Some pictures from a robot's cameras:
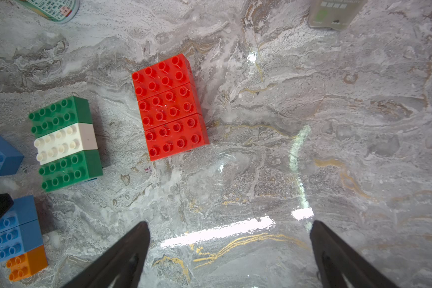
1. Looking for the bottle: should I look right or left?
Left
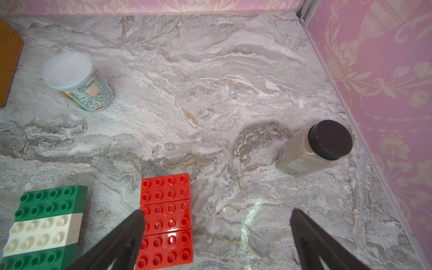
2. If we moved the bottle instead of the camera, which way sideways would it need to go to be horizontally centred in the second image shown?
Left
